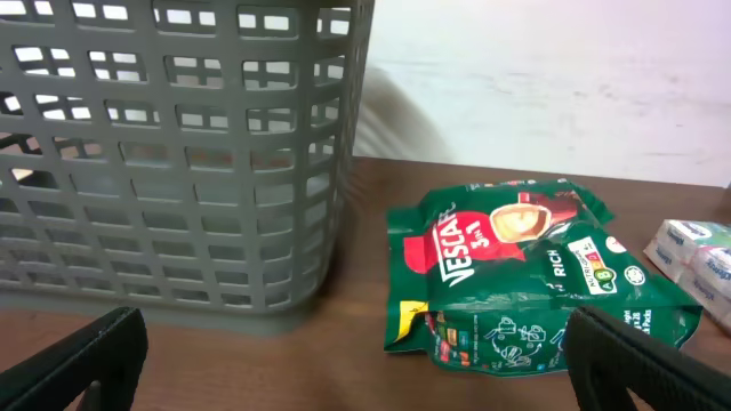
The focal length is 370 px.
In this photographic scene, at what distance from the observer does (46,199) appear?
212 mm

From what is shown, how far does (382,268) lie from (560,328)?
17.5cm

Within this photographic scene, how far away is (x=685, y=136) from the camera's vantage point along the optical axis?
56.7 centimetres

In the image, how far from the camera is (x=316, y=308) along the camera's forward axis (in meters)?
0.329

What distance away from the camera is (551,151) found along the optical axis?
1.963 feet

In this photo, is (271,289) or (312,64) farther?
(271,289)

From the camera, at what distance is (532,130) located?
23.06 inches

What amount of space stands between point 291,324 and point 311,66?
21.2 centimetres

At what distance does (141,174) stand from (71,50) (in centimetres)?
6.3

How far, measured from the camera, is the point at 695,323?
0.855 ft

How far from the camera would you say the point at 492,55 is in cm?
53.8

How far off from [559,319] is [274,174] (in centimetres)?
20.9

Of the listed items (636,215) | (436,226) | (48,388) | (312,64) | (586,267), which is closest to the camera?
(48,388)

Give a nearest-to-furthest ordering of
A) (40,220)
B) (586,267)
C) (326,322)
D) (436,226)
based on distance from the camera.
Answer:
(40,220)
(586,267)
(326,322)
(436,226)

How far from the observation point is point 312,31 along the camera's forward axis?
0.550ft

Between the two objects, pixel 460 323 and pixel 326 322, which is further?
pixel 326 322

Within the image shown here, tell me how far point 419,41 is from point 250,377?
0.482 metres

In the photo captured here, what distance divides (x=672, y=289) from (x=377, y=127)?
1.460 ft

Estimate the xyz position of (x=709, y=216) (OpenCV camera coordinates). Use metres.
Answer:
(0.488, 0.017, 0.515)

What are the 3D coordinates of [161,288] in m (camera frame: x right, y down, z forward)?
(-0.137, 0.058, 0.252)

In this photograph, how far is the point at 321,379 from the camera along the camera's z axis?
0.270 metres

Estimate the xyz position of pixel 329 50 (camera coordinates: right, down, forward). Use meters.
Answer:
(-0.016, -0.075, 0.181)

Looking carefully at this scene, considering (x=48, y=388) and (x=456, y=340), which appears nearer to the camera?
(x=48, y=388)
